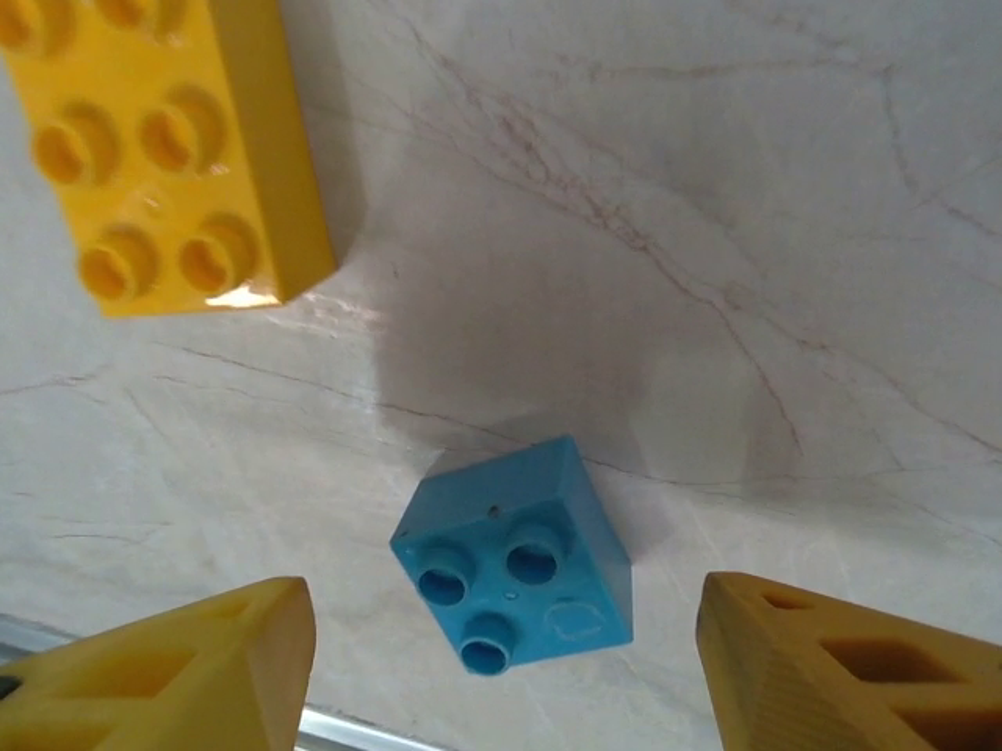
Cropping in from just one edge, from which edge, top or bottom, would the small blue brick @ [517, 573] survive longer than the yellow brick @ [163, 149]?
Top.
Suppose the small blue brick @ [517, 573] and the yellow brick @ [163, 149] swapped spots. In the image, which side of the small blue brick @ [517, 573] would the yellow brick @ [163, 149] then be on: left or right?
Right.
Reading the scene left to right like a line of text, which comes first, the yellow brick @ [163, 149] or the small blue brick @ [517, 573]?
The yellow brick.
